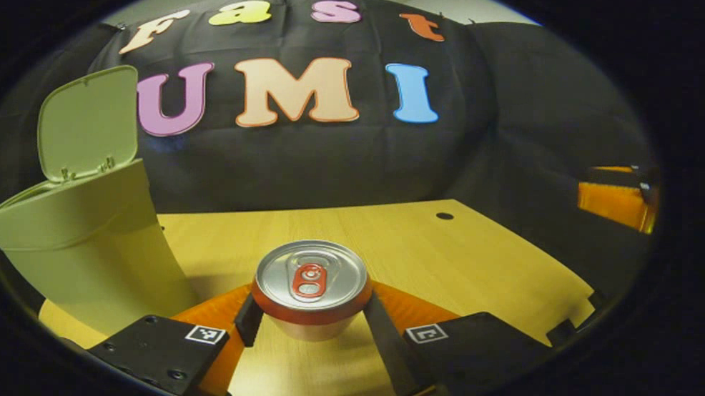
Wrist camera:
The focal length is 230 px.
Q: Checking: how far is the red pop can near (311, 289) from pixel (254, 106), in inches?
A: Approximately 24.3 inches.
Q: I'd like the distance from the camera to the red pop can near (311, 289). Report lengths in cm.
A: Somewhere near 10.8 centimeters.
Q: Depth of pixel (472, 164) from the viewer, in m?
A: That's 0.763 meters.
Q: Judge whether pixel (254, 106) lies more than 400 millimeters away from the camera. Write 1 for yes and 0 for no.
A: 1
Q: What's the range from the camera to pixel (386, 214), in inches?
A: That's 27.6 inches.
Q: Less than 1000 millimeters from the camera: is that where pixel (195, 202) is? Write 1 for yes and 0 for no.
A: 1
